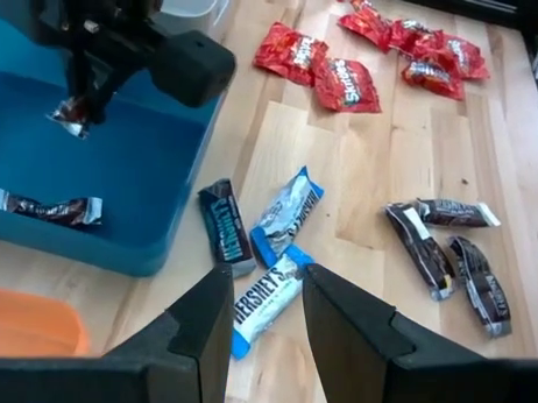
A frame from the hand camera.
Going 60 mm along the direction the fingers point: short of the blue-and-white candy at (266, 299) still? Yes.
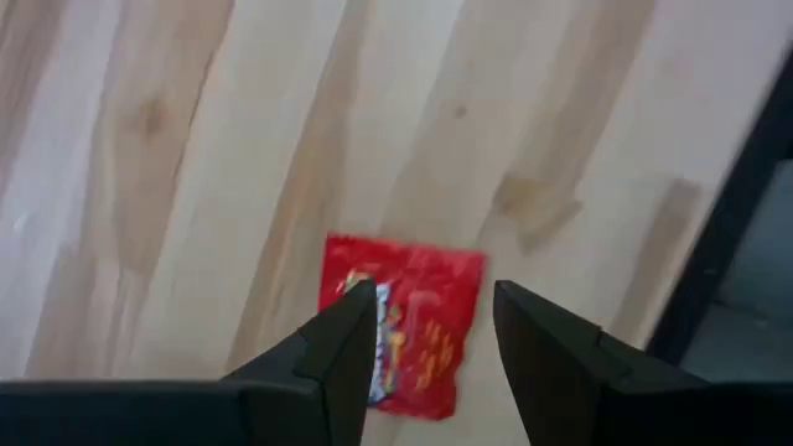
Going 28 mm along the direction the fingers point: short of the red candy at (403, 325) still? Yes.
